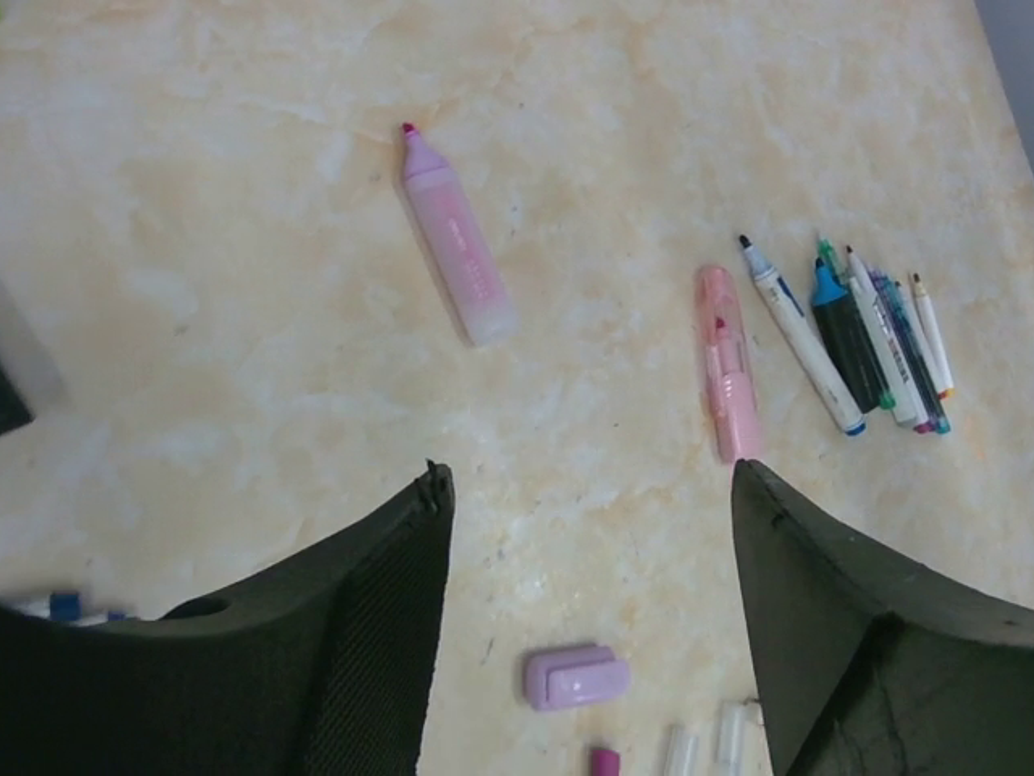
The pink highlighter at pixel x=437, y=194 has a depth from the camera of 0.304 m.
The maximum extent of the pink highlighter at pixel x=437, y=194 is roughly 0.103 m.
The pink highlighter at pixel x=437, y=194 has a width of 0.023 m.
